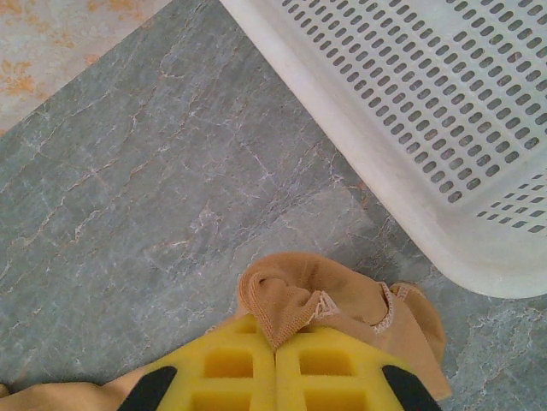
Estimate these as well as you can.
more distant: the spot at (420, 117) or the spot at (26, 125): spot at (26, 125)
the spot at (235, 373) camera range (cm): 7.3
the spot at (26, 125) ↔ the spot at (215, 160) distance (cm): 24.0
